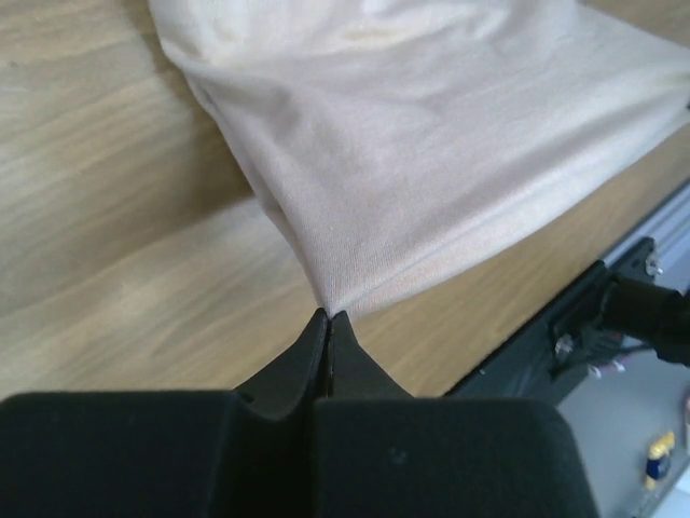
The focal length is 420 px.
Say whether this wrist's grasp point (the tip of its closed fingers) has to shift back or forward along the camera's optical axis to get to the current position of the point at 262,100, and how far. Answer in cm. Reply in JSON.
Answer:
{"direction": "forward", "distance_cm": 5.9}

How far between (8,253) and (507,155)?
23.7 cm

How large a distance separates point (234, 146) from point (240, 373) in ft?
0.46

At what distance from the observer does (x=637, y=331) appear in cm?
43.0

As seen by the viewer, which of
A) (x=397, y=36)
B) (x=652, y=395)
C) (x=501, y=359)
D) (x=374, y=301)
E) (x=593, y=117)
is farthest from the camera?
(x=652, y=395)

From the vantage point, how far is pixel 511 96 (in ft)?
0.77

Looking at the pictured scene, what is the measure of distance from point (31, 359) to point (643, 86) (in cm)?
34.0

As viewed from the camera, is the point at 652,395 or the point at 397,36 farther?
the point at 652,395

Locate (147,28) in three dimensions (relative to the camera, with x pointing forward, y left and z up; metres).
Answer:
(0.198, 0.095, 0.111)

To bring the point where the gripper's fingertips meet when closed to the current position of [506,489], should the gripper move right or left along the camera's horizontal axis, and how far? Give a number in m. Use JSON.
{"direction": "right", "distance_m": 0.017}

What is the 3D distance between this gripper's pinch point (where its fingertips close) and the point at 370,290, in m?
0.02

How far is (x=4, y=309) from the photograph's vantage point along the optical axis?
7.59 inches

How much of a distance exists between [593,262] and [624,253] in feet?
0.21

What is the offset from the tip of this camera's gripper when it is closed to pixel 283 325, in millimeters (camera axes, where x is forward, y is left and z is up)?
(123, 35, -21)

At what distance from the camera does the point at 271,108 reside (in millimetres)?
206

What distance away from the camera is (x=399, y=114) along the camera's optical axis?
222 mm

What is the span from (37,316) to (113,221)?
5.7 centimetres

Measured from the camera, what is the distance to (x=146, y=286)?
22.3cm

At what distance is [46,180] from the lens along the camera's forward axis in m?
0.19

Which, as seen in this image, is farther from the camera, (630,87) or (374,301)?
(630,87)

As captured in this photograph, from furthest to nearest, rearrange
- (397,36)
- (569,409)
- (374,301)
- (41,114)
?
1. (569,409)
2. (397,36)
3. (41,114)
4. (374,301)

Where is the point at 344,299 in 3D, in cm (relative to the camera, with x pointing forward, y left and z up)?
(14.4, 0.1, -1.2)

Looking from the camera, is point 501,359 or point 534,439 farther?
point 501,359

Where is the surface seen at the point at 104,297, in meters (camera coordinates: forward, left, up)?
(0.213, 0.124, -0.017)

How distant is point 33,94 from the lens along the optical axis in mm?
181

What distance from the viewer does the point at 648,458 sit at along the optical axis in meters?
0.67
